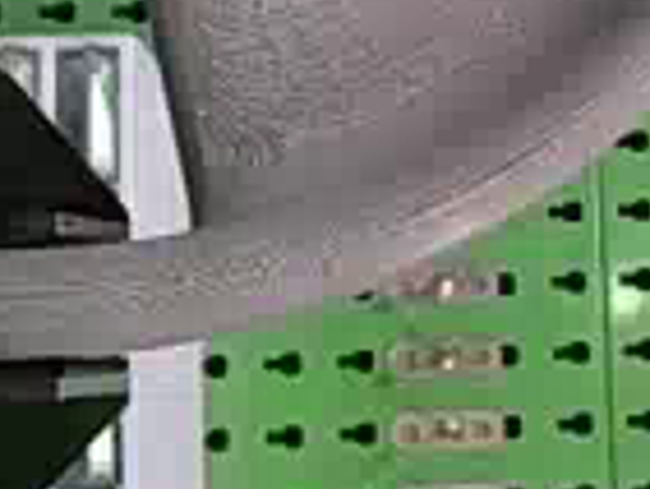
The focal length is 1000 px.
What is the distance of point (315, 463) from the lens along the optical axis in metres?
0.680

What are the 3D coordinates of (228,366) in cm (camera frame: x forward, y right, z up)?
(69.8, -6.2, -8.4)

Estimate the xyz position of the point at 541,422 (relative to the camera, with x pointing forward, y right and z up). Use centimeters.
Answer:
(66.5, 14.8, -12.2)

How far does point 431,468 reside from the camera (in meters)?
0.669

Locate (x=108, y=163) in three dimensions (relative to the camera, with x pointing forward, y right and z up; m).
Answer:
(0.562, -0.110, 0.042)

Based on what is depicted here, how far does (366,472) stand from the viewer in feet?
2.213

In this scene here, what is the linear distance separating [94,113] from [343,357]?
23.1 centimetres

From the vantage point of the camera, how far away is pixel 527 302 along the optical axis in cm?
67.7

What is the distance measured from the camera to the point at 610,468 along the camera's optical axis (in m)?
0.655

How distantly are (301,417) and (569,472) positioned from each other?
186 mm

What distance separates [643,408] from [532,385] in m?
0.079

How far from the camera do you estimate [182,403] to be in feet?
2.105

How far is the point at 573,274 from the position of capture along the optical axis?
68.0cm

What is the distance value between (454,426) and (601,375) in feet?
0.353

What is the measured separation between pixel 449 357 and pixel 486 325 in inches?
1.33

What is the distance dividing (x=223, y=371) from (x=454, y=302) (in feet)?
0.537

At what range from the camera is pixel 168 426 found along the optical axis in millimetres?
609

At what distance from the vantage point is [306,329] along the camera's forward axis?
69.3cm
